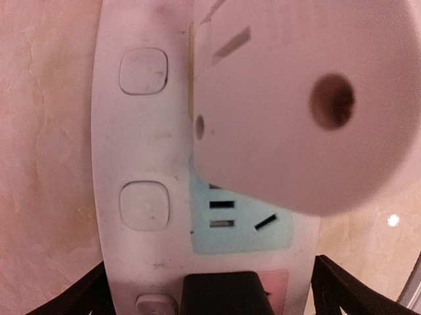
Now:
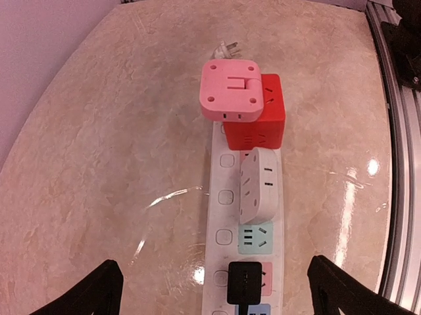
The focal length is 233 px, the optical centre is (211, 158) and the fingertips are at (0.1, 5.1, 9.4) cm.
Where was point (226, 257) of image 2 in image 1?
[160, 265]
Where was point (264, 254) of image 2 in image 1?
[268, 251]
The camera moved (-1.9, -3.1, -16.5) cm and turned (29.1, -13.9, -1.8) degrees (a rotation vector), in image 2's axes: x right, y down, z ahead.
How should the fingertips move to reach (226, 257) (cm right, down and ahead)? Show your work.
Same point in image 1: (160, 265)
Lens distortion: large, but it mostly cancels out here
With the camera's turn undone = (160, 265) rotated by (-29.1, 13.9, 1.8) degrees = (200, 465)
Disparity in y = 465 - 257 = 208 px
Pixels from centre = 465 - 158 = 307 px
Depth = (focal length * move down - pixels from centre * move ahead) / disparity = (233 * (-3.1) - 307 * (-16.5)) / 208 = (-722.3 - (-5065.5)) / 208 = 4343.2 / 208 = 20.9 cm
Right of the camera: about 1.5 cm
Down from the camera: about 9.6 cm
Offset = (right, down, depth) - fingertips = (1.5, 9.6, 20.9) - (0.1, 5.1, 9.4) = (1.4, 4.5, 11.5) cm
Between the fingers? no
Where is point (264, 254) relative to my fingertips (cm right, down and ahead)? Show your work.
Same point in image 1: (268, 251)
Lens distortion: large, but it mostly cancels out here
With the camera's turn undone = (268, 251) rotated by (-29.1, 13.9, 1.8) degrees = (376, 481)
Disparity in y = 481 - 254 = 227 px
Pixels from centre = 481 - 158 = 323 px
Depth = (focal length * move down - pixels from centre * move ahead) / disparity = (233 * (-3.1) - 323 * (-16.5)) / 227 = (-722.3 - (-5329.5)) / 227 = 4607.2 / 227 = 20.3 cm
Right of the camera: about 5.0 cm
Down from the camera: about 9.2 cm
Offset = (right, down, depth) - fingertips = (5.0, 9.2, 20.3) - (0.1, 5.1, 9.4) = (4.9, 4.1, 10.9) cm
Between the fingers? no
